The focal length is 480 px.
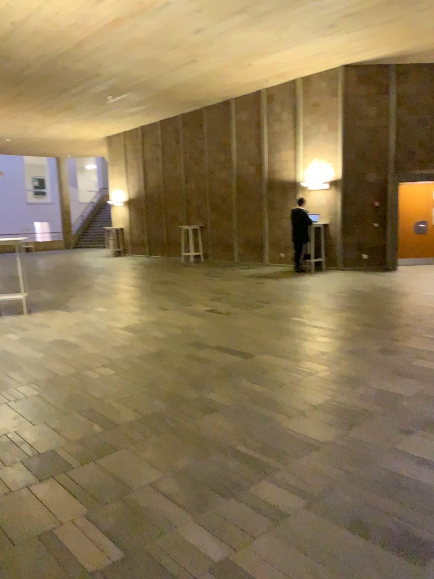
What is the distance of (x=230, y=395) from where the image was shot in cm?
383

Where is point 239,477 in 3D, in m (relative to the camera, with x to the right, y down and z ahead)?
(0.13, 1.06, 2.62)

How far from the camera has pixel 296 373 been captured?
14.3 ft

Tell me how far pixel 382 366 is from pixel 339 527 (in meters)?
2.49

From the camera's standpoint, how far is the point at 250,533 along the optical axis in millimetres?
2143

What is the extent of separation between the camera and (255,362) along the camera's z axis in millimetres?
4734

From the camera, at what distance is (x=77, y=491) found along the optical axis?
101 inches

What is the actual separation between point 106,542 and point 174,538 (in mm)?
299

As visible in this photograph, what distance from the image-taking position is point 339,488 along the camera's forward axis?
2496mm

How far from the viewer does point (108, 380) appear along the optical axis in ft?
14.2

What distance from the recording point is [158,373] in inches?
176

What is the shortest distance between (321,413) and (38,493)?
1.92 meters

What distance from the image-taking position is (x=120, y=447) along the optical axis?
119 inches

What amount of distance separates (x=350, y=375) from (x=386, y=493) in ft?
5.94

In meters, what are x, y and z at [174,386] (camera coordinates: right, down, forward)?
(-0.36, 0.88, 4.09)

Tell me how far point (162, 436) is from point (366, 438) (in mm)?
1308

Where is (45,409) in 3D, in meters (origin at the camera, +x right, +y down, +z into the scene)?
(-1.31, 0.96, 3.68)
